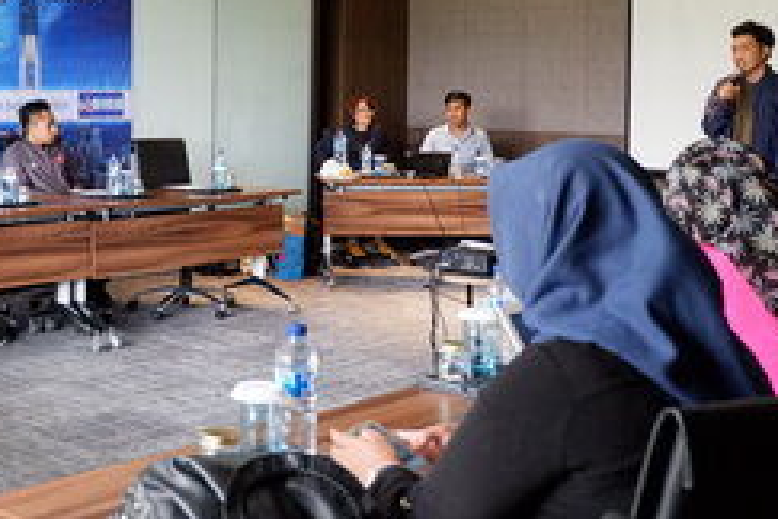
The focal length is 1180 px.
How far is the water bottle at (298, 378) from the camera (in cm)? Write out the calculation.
Endpoints: (296, 320), (293, 450)
Physical span ≈ 21.3 cm
Span in pixels = √((296 − 293)² + (450 − 320)²) = 130 px
Depth = focal length × physical span / span in pixels = 1180 × 21.3 / 130 = 193.3 cm
